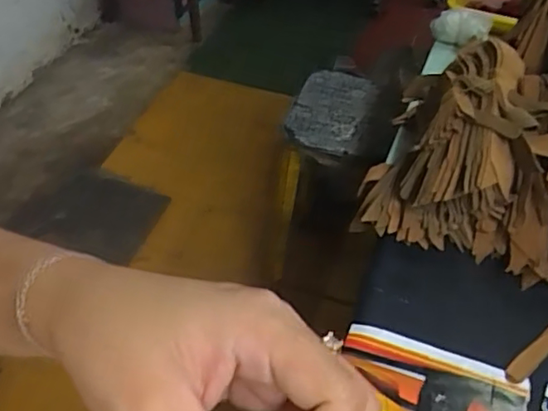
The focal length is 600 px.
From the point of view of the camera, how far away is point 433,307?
2.186 ft

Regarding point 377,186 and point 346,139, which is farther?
point 346,139

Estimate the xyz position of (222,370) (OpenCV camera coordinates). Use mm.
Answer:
(-17, 54, 197)

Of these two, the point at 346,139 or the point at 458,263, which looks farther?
the point at 346,139

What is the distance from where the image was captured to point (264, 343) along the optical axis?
190 mm

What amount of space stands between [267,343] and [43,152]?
1.942m

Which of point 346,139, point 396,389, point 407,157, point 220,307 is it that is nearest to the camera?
point 220,307

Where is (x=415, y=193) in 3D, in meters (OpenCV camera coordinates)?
(0.169, -0.014, 0.708)

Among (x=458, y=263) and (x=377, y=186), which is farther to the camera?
(x=377, y=186)

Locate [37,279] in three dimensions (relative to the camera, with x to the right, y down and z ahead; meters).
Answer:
(-0.088, 0.028, 0.228)

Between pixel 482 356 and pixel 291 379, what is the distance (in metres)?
0.488

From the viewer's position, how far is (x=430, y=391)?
0.588 metres

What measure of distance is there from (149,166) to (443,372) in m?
1.512

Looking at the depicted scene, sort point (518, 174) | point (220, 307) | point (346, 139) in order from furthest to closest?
point (346, 139)
point (518, 174)
point (220, 307)

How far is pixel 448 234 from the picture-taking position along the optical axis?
2.295 ft

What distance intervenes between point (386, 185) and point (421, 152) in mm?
75

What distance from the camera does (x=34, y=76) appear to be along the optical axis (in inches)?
81.39

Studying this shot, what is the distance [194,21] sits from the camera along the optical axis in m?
2.353

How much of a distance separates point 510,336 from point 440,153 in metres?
0.218

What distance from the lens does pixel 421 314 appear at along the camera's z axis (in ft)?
2.144

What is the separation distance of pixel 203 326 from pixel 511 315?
0.543m

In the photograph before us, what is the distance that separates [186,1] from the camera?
2267 mm

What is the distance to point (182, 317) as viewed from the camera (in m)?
0.197
